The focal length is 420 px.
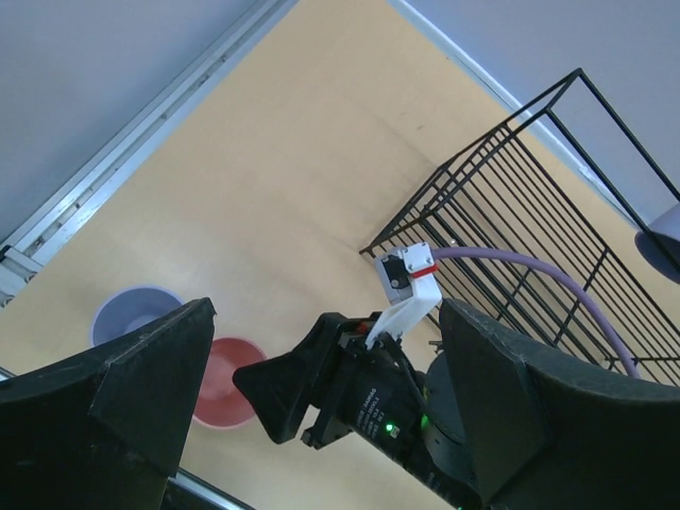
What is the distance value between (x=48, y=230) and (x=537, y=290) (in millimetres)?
656

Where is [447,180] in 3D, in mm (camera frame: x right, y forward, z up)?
(158, 624, 122)

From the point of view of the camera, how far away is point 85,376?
8.0cm

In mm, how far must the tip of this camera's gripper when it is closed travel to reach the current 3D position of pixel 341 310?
375

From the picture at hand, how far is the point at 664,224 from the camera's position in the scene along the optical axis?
388 mm

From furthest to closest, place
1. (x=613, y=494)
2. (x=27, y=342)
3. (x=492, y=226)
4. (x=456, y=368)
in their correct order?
(x=492, y=226)
(x=27, y=342)
(x=456, y=368)
(x=613, y=494)

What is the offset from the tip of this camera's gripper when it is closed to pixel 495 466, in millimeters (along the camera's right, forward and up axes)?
(43, -50, -34)

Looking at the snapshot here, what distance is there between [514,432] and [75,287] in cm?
45.2

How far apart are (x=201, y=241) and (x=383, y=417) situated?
30.5 cm

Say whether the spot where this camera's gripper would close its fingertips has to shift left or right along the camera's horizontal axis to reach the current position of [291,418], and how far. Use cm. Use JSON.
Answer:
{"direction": "left", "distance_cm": 3.1}

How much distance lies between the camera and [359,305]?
1.748ft

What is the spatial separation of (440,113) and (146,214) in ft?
1.498

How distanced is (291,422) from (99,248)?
29.0 centimetres

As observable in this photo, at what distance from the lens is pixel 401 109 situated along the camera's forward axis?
0.625 m

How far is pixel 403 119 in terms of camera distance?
622 mm

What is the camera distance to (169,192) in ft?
1.558

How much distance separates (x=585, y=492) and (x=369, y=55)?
0.657 meters

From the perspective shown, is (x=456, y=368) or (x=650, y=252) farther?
(x=650, y=252)

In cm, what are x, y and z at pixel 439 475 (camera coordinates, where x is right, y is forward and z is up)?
(5.9, 25.2, -13.1)

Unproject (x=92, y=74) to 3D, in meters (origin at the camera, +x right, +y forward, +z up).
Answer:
(-0.234, 0.385, 0.174)

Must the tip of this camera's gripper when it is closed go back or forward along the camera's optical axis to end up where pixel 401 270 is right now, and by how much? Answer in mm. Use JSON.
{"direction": "forward", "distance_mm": 138}

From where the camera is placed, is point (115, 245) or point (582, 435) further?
point (115, 245)

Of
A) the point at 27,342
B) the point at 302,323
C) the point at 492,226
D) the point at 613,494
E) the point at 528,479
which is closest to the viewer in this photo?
the point at 613,494

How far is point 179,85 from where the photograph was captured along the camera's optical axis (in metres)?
0.525

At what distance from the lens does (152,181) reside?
471 millimetres

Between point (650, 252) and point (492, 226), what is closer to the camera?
point (650, 252)

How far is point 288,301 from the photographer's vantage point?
499 mm
